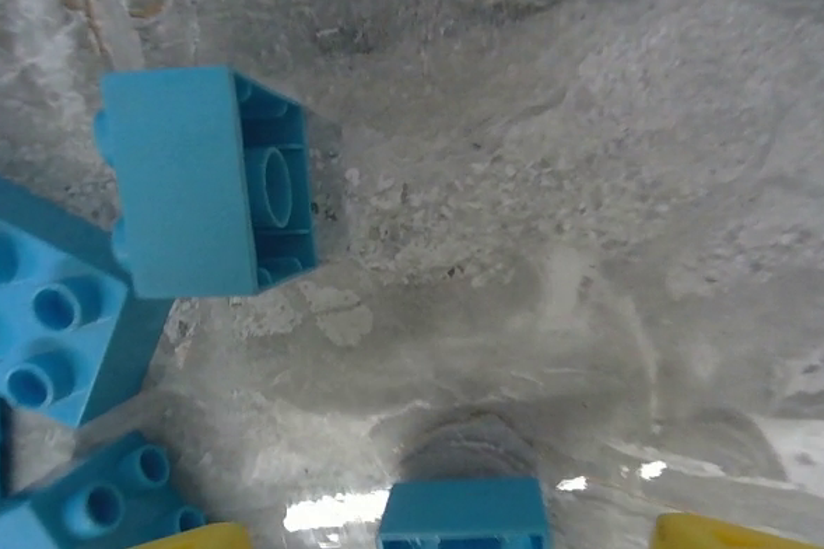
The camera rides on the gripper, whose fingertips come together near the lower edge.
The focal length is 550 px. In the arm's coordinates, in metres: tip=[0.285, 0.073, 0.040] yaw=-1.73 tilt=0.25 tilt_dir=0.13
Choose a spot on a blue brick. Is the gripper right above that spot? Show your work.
Blue brick: at (206, 147)
Spot straight below the gripper: (454, 513)
Offset right in the picture ≈ -0.033 m
Offset up in the picture ≈ 0.065 m
Picture right, in the arm's axes = (cos(yaw), sin(yaw)) = (cos(-1.73), sin(-1.73)) = (-0.159, -0.987)
Picture up, in the arm's axes = (-sin(yaw), cos(yaw)) = (0.987, -0.159)
Move = offset right × picture right + offset up × picture up = -0.033 × (-0.159, -0.987) + 0.065 × (0.987, -0.159) = (0.069, 0.022) m
New position = tip + move = (0.285, 0.073) + (0.069, 0.022) = (0.354, 0.095) m
Length of the move = √(0.069² + 0.022²) = 0.072 m
Lined up (within 0.02 m)? 0.072 ≥ 0.02, so no
